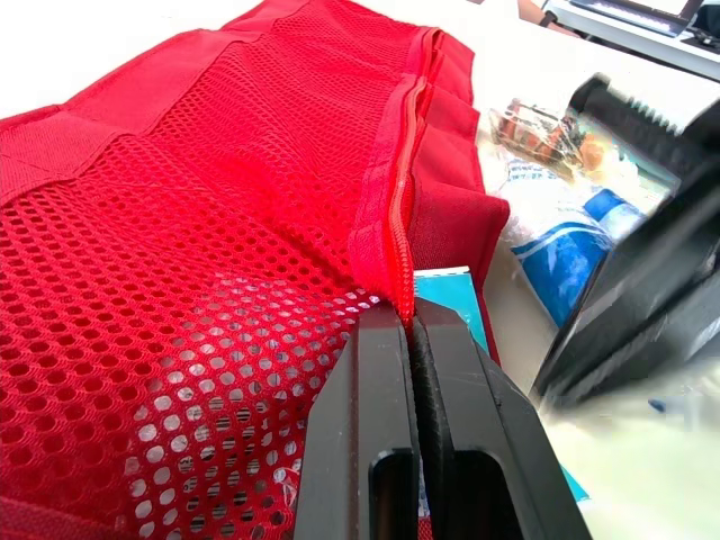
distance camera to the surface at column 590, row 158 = 0.265 meters
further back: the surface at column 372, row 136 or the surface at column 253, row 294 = the surface at column 372, row 136
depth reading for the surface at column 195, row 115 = 0.153 meters
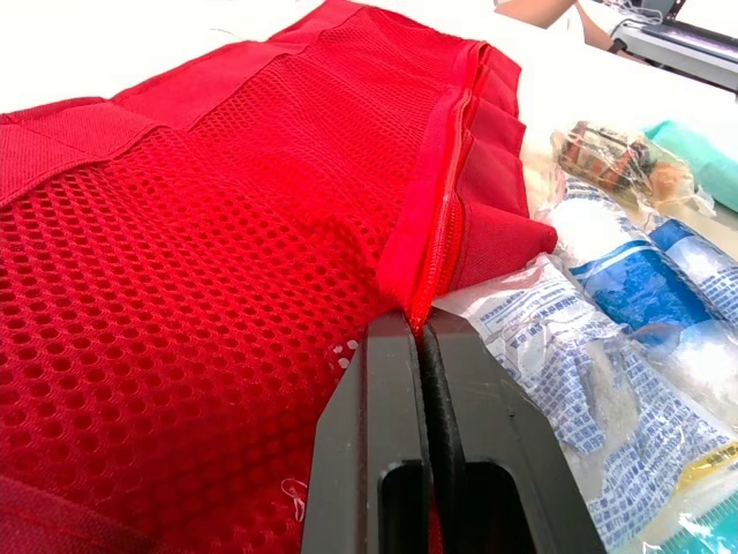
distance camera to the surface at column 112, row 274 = 0.103 meters
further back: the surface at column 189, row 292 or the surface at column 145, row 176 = the surface at column 145, row 176
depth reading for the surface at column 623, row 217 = 0.173 meters
